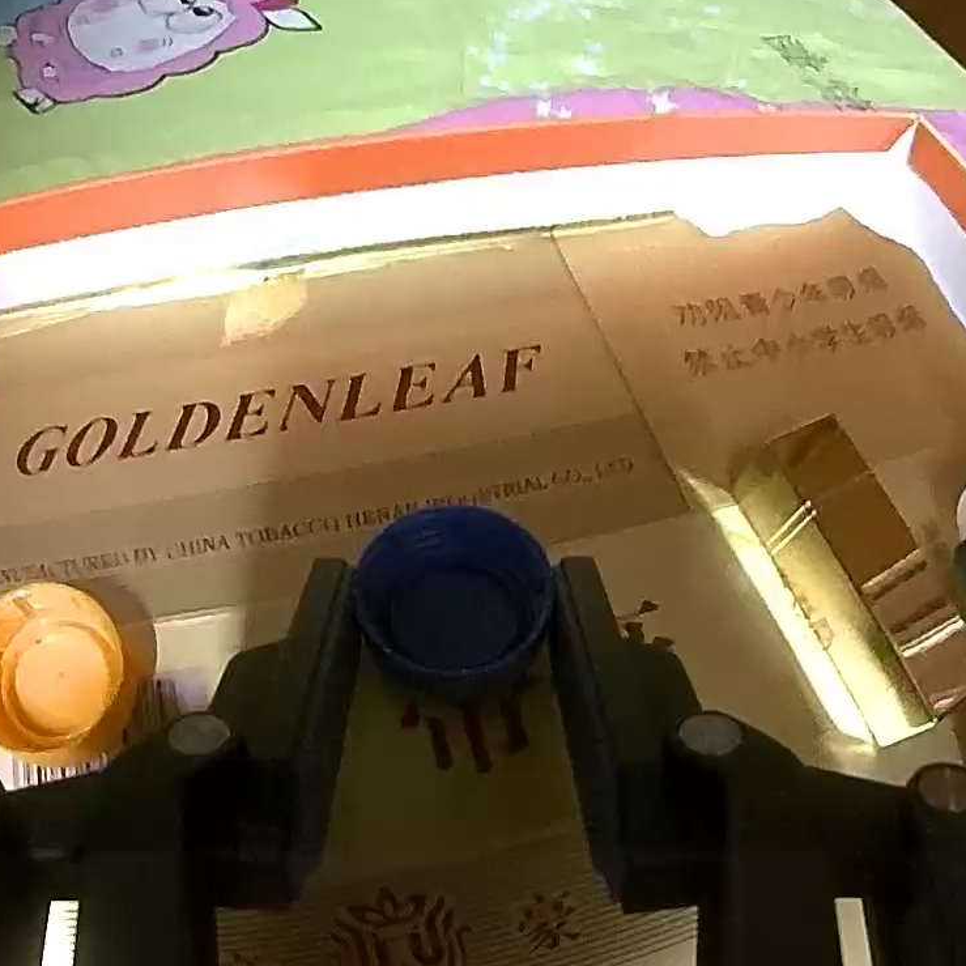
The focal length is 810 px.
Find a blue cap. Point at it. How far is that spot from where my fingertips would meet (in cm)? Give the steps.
Where the fingertips would meet: pixel (455, 582), depth: about 13.1 cm
Blue cap: pixel (449, 590), depth: about 12.7 cm
Forward = object depth - fingertip depth = 12.7 - 13.1 = -0.4 cm
Right of the fingertips: about -0.1 cm
Down from the fingertips: about 0.0 cm
Distance = sqrt(forward^2 + right^2 + down^2) = sqrt((-0.4)^2 + (-0.1)^2 + 0.0^2) = 0.4 cm
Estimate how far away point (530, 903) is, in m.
0.105
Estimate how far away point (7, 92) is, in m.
0.241
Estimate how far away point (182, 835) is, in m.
0.061
